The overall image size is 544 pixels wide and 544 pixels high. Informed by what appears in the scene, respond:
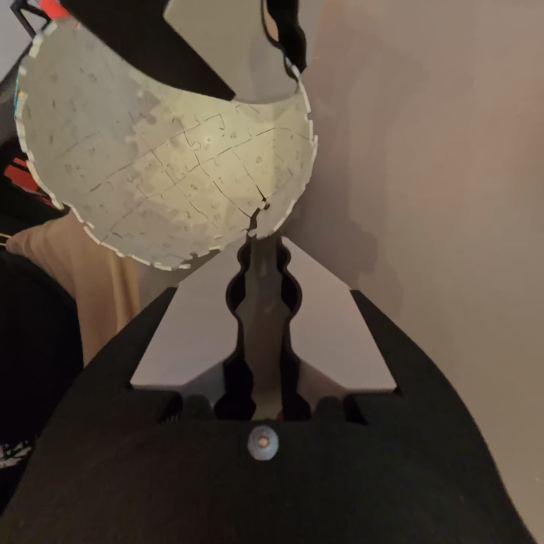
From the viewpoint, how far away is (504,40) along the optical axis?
13.9 centimetres

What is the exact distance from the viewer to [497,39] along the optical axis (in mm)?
141

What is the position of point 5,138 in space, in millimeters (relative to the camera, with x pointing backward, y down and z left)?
(-269, -147, 293)

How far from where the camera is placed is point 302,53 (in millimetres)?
111

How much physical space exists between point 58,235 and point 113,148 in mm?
211

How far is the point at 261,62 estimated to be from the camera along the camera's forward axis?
0.312 feet

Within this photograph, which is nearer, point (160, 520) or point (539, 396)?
point (160, 520)

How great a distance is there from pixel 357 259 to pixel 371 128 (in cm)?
8.5

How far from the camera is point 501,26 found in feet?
0.465

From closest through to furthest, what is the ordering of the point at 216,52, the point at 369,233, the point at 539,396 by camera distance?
the point at 216,52 < the point at 539,396 < the point at 369,233

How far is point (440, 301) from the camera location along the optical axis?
0.125 m

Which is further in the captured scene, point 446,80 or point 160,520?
point 446,80

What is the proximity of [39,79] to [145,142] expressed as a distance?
0.195ft

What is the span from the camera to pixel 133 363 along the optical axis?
6.8cm

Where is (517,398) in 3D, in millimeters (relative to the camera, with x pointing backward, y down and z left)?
(-107, 49, -95)

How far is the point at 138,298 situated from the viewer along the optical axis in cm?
21.8

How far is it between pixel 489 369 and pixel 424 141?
4.65 inches

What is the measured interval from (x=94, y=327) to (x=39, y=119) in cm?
18.6

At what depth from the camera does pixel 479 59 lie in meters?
0.143

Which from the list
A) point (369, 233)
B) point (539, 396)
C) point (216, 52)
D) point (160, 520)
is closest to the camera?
point (160, 520)

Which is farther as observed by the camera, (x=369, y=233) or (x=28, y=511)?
(x=369, y=233)

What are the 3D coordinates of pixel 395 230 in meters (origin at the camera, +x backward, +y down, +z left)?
(-0.142, -0.023, -0.066)

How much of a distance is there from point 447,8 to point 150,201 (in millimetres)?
221
